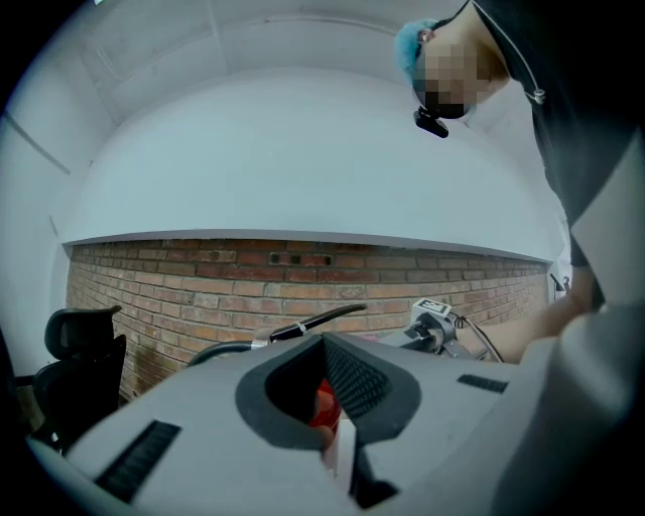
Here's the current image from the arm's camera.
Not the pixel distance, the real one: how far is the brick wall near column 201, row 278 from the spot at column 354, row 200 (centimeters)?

About 63.5 cm

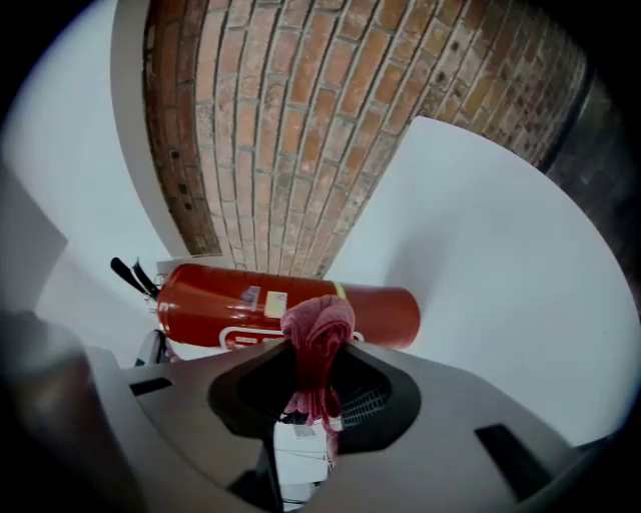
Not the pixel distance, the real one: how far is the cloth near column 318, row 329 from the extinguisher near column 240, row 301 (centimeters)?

About 11.9 cm

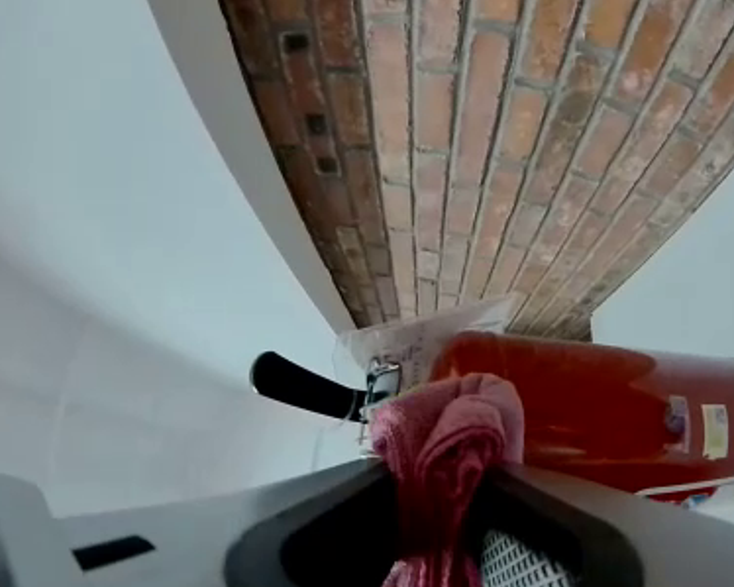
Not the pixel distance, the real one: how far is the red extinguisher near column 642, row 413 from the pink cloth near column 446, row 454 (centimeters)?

About 11.7 cm

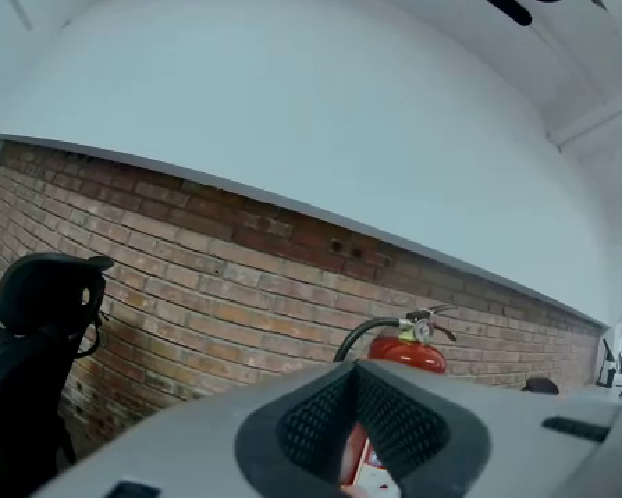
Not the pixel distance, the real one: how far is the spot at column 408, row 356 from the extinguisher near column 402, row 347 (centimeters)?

About 1.8 cm

